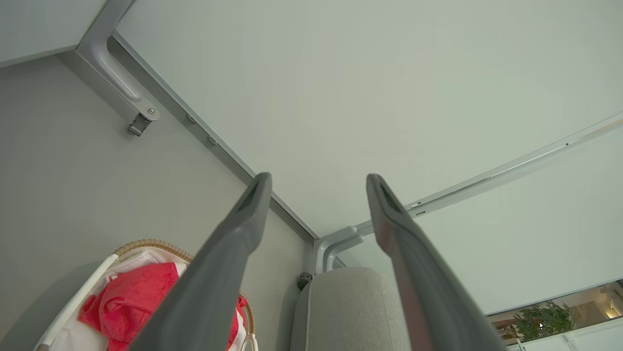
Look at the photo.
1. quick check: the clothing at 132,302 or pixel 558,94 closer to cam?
clothing at 132,302
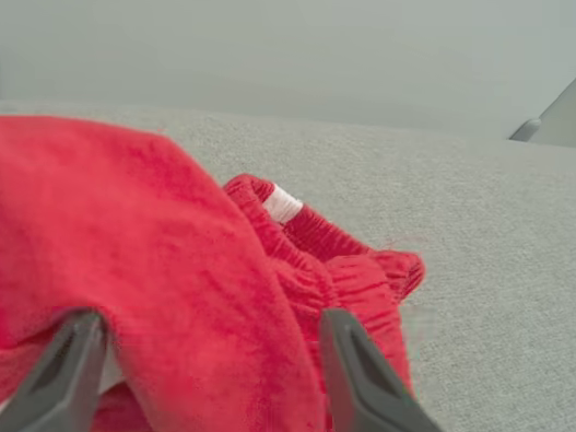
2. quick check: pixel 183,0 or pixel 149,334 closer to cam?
pixel 149,334
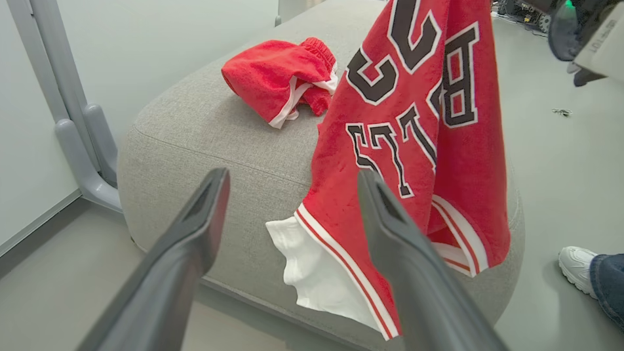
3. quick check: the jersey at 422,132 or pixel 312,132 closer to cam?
jersey at 422,132
